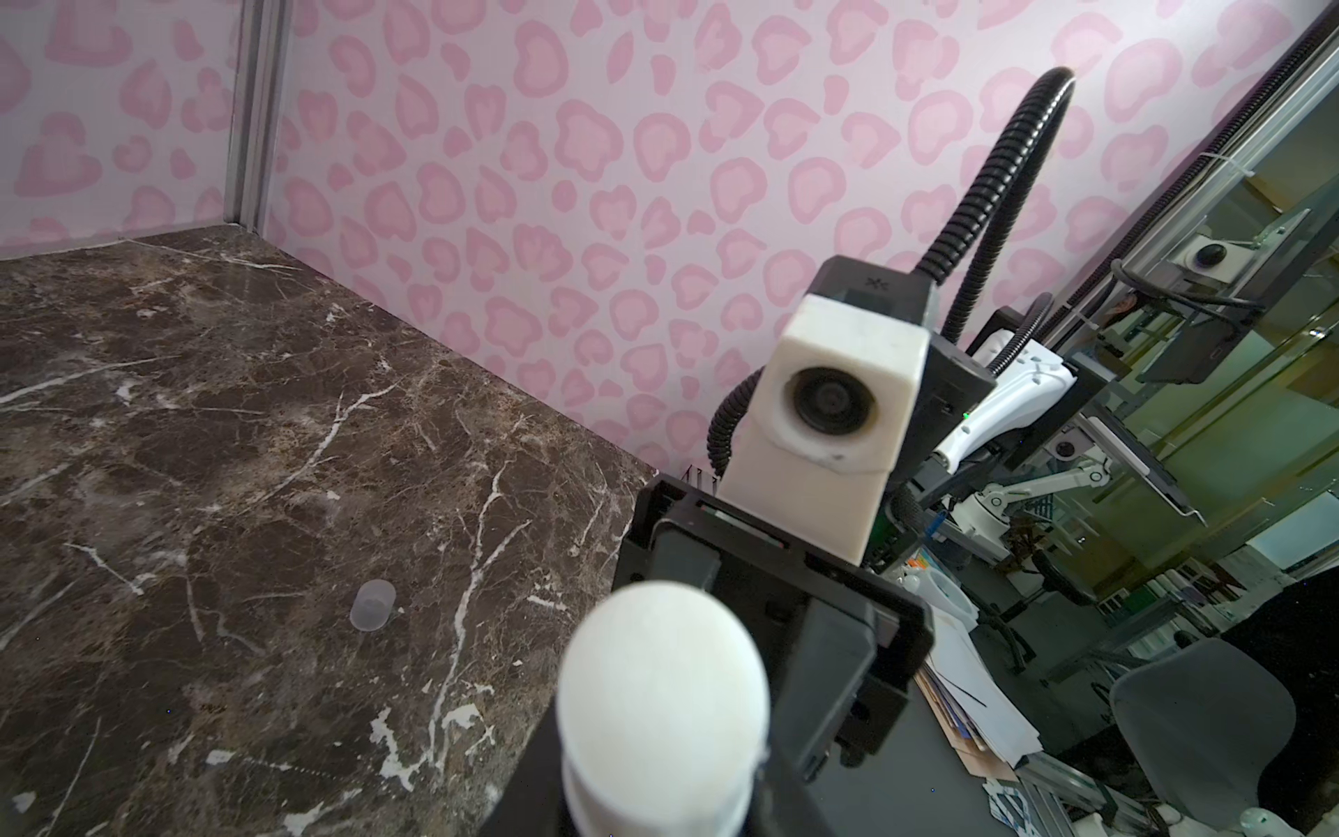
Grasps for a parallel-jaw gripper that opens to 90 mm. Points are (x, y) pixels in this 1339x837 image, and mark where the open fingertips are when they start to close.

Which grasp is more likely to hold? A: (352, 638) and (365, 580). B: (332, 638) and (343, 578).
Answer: A

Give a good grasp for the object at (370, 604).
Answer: [[330, 604], [411, 607]]

